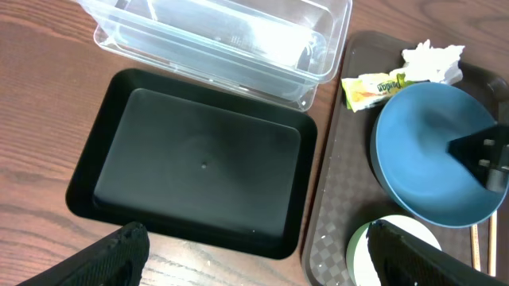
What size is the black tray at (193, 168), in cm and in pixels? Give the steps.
True size: about 27.6 cm
Opposite edges: (88, 138), (307, 186)
Size in pixels = sqrt((307 - 88)^2 + (186 - 138)^2) = 224 px
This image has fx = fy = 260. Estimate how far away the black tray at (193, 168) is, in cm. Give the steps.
Depth = focal length * true size / size in pixels = 260 * 27.6 / 224 = 32.0 cm
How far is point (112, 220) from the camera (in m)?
0.314
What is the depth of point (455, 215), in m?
0.346
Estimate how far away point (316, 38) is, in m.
0.403
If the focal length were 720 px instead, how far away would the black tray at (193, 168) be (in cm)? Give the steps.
Depth = focal length * true size / size in pixels = 720 * 27.6 / 224 = 88.7 cm
